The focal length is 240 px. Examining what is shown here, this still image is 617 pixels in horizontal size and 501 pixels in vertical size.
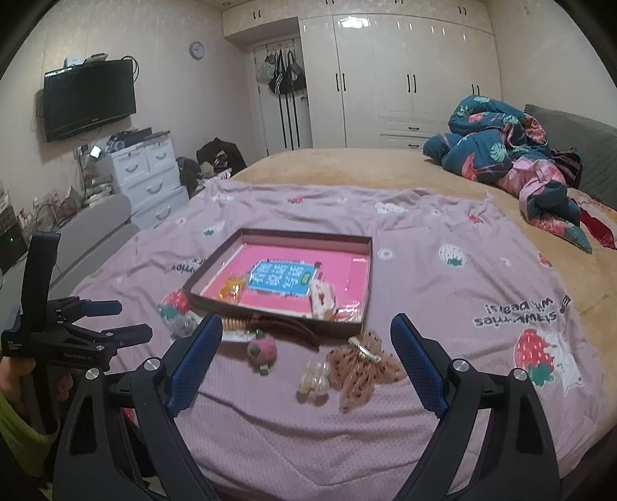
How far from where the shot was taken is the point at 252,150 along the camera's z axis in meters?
3.214

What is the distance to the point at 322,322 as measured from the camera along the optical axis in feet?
0.979

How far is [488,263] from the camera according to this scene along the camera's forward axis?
14.78 inches

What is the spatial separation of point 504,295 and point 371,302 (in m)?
0.257

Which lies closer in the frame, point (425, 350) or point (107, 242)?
point (425, 350)

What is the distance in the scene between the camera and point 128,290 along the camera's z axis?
41.0cm

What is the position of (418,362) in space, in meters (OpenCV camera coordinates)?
(0.045, 0.044, 0.080)

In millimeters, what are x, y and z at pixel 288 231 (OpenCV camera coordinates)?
(-39, -47, 512)

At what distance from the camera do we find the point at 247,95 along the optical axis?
2.818 metres

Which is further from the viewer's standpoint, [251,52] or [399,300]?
[251,52]

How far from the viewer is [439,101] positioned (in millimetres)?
1925

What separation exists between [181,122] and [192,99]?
1.076 feet

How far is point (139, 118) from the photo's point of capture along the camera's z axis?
1310 millimetres

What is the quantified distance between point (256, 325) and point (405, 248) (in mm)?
332

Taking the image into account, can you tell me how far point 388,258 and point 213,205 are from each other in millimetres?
598

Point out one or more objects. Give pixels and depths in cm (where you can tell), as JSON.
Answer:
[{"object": "pearl clip", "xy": [315, 379], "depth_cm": 23.5}, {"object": "pink pompom", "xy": [263, 351], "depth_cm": 27.1}, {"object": "wall TV", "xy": [88, 98]}, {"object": "purple strawberry blanket", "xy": [482, 277], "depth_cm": 35.3}, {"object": "beaded bow clip", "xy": [362, 366], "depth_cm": 23.8}]

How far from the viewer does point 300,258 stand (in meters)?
0.481
